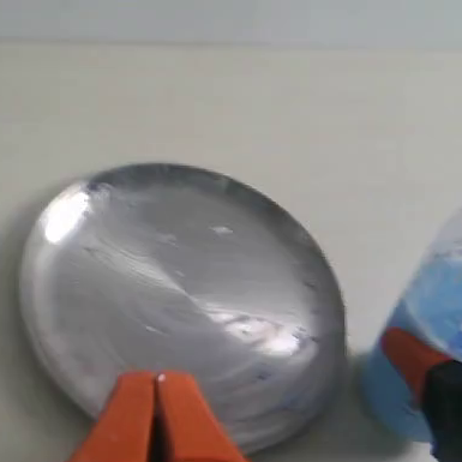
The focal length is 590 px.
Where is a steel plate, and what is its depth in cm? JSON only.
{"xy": [160, 267], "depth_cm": 47.1}
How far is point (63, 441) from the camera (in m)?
0.37
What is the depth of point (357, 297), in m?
0.51
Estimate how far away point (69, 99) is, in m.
0.56
